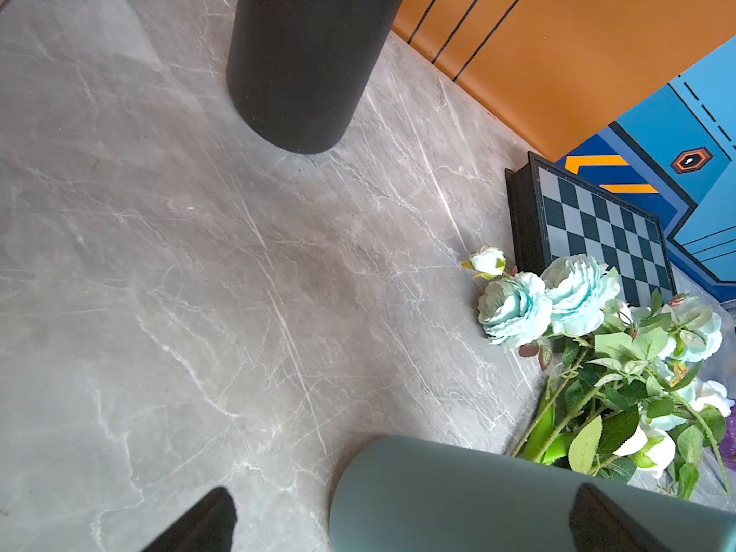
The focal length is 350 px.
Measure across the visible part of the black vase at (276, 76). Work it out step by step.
True size ~ 10.7 cm
Edges: (226, 76), (369, 76)
Size in the image = 369 - 226 = 143 px
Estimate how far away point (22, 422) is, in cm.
18.0
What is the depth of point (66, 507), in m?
0.18
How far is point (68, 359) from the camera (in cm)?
19.5
